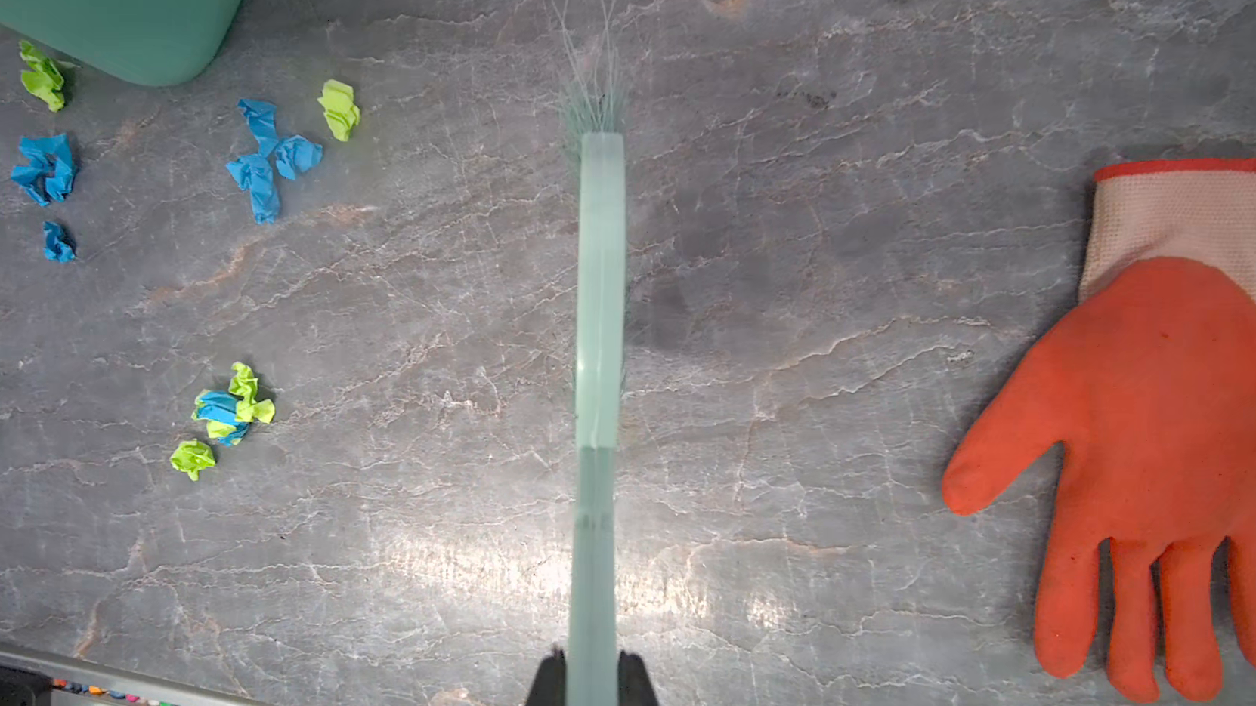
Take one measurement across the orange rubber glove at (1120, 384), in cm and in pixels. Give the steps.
Real span ≈ 21.7 cm
Endpoints: (1118, 689), (1122, 165)
Apparent span = √((1122 − 1118)² + (689 − 165)²) = 524 px
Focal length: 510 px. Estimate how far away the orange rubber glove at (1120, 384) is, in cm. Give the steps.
Distance = focal length × real span / apparent span = 510 × 21.7 / 524 = 21.1 cm
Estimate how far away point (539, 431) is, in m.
0.29
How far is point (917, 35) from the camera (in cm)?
24.4
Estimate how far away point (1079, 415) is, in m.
0.22
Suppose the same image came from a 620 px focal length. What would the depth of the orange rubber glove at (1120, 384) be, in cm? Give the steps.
Distance = focal length × real span / apparent span = 620 × 21.7 / 524 = 25.7 cm
